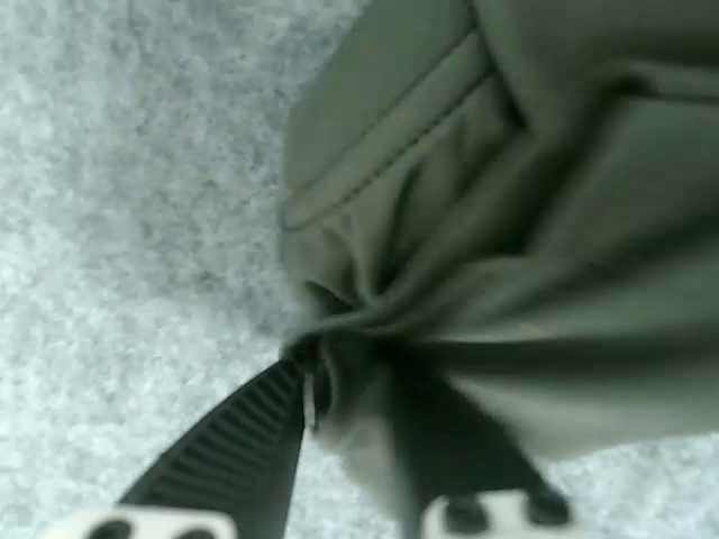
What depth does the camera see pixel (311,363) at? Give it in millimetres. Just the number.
121
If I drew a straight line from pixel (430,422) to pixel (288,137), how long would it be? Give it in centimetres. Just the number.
6.5
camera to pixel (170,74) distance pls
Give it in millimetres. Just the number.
106
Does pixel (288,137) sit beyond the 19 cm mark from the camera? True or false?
False.
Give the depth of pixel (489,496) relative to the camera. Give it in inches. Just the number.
3.1
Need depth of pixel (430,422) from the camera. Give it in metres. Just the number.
0.098
